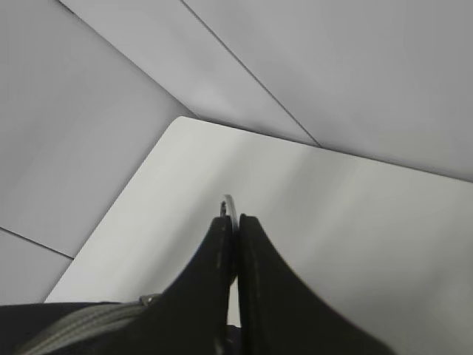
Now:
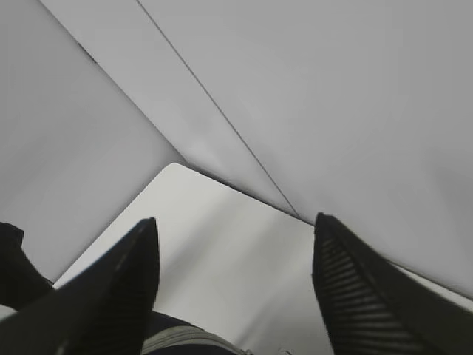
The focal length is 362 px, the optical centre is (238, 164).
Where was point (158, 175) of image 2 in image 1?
[168, 135]
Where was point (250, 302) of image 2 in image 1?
hidden
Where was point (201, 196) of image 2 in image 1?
[213, 146]
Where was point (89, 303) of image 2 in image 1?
on the gripper
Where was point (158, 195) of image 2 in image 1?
[170, 155]
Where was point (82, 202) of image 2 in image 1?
[91, 174]
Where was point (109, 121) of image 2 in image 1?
[101, 81]
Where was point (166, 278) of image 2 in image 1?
[185, 240]
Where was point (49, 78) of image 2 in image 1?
[24, 41]
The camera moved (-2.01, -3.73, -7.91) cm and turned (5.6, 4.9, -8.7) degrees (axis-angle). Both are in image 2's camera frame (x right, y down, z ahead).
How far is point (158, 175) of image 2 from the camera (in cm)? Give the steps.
Match in image 1: (168, 135)
Lens distortion: small
With the camera's turn undone = (168, 135) rotated by (-5.6, -4.9, 8.7) degrees = (138, 157)
Disparity in x = 138 − 158 = -20 px
Pixels from centre = 138 − 238 = -100 px
Depth = (focal length × move right − pixels from centre × move ahead) ÷ disparity = (362 × (-2.01) − (-100) × (-7.91)) ÷ (-20) = (-727.62 − 791) ÷ (-20) = -1518.62 ÷ (-20) = 75.9 cm
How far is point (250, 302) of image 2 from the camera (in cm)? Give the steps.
Match in image 1: hidden, so can't triangulate
Estimated depth ≈ 40.6 cm
